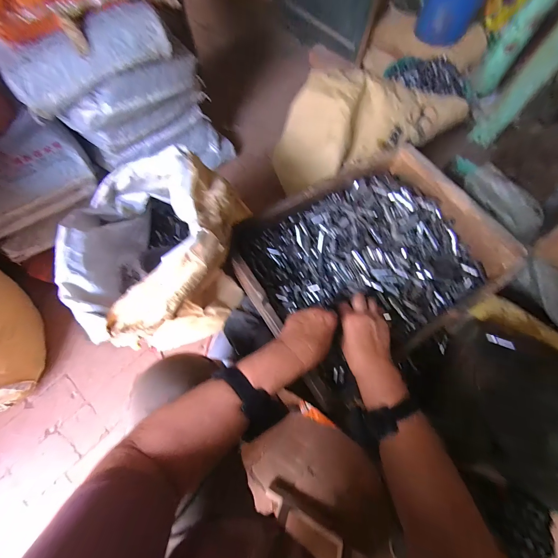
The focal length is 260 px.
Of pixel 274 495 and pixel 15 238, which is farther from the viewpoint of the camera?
pixel 15 238

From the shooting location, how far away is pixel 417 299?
0.51 meters

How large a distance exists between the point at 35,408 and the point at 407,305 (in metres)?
1.02

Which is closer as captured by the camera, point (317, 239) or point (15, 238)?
point (317, 239)

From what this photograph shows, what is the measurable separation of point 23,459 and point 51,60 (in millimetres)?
998

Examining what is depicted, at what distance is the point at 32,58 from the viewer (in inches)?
23.05

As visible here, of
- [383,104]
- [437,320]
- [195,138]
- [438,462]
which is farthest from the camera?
[195,138]

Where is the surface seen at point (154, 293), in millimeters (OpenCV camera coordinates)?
(-174, 20, 367)

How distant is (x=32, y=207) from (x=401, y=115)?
1.08 metres

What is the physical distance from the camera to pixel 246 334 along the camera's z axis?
502mm

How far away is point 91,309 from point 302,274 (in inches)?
15.02

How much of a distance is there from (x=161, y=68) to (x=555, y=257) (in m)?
1.07

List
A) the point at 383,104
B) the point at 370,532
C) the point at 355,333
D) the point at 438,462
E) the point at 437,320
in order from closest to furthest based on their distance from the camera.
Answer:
the point at 438,462, the point at 355,333, the point at 437,320, the point at 370,532, the point at 383,104

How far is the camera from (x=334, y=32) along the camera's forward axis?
1224 mm

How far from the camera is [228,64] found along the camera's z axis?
121.7 cm

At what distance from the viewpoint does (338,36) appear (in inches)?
48.17

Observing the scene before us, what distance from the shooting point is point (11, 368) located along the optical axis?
0.66m

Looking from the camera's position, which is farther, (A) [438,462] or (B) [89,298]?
(B) [89,298]

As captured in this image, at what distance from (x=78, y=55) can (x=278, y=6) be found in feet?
3.19

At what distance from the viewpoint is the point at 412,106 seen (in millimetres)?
768

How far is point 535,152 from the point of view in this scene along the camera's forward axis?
2.040 ft

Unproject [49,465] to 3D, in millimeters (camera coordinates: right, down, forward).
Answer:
(-632, 513, 721)

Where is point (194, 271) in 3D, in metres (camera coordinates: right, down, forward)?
(-0.118, -0.011, 0.368)
